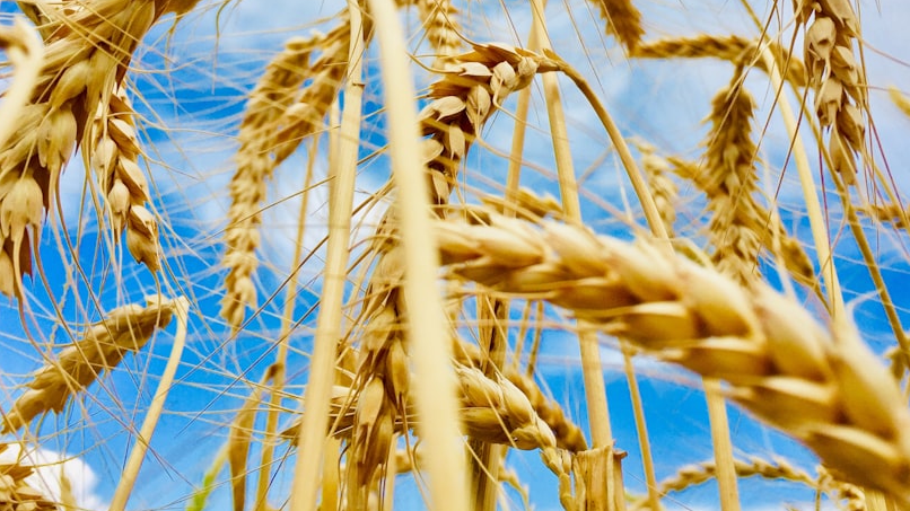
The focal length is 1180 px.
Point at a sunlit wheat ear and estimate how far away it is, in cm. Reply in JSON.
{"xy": [385, 282], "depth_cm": 21.0}
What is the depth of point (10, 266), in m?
0.21
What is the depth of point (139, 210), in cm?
25.5
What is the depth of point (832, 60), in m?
0.24
